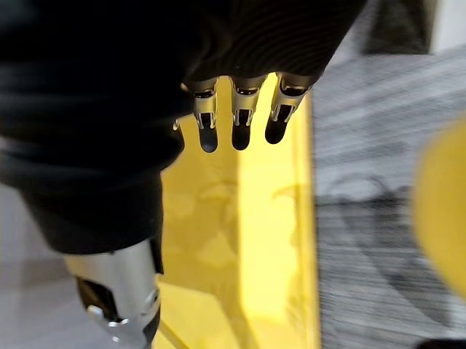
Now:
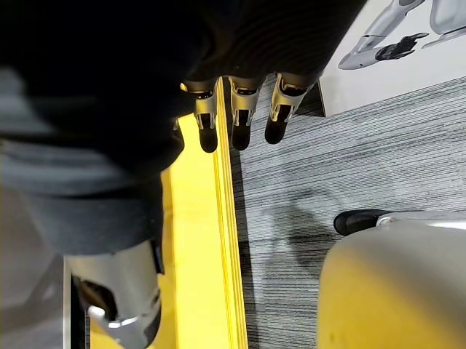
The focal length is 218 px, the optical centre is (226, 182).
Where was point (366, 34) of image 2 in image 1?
out of view
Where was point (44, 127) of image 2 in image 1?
on the gripper
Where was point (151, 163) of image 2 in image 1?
on the gripper
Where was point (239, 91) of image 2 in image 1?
on the gripper
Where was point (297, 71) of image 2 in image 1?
on the gripper
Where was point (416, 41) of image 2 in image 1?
out of view
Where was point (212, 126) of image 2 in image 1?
on the gripper
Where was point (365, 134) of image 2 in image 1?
out of view
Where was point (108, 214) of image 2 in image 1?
on the gripper
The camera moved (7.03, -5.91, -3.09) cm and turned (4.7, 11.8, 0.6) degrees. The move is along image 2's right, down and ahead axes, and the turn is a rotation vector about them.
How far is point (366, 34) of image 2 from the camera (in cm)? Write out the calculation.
Match in image 1: out of view, so can't triangulate
Estimated depth ~ 29.7 cm
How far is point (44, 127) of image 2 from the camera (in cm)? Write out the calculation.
Match in image 1: it moves with the camera, so can't triangulate
Estimated depth ~ 4.5 cm
